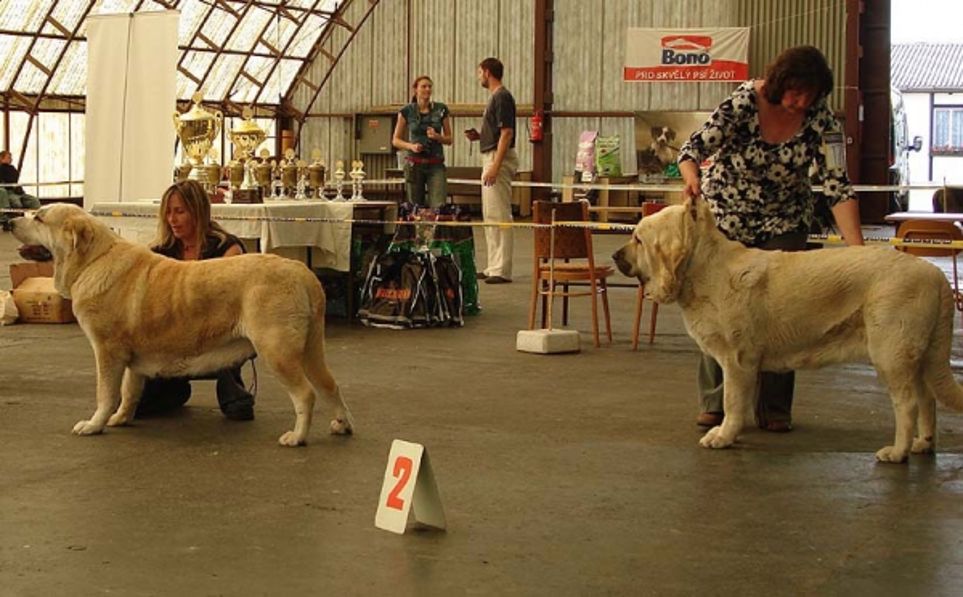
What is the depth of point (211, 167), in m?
9.570
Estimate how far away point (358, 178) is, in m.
10.055
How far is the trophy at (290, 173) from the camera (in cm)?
962.5
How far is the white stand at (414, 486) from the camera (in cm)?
414.8
